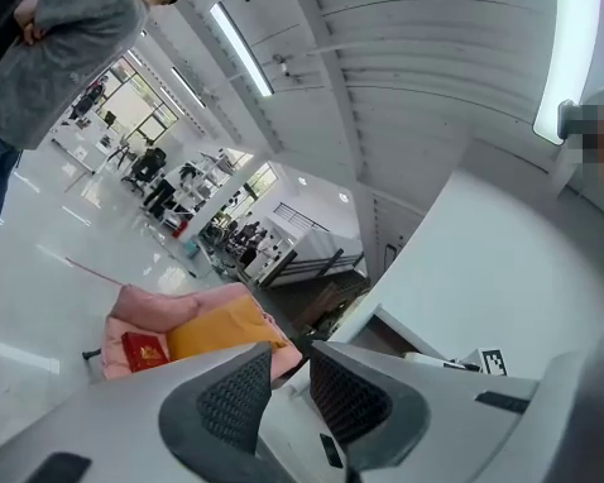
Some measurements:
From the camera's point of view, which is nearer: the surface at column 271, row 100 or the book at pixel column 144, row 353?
the book at pixel column 144, row 353
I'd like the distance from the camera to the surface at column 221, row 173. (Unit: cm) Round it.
414 cm
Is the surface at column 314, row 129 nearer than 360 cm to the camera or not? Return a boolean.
true
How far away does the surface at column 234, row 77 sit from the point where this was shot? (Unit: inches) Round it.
91 in
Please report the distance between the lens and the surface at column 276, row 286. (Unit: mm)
4925 mm
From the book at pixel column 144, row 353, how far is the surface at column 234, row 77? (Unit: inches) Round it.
135 in
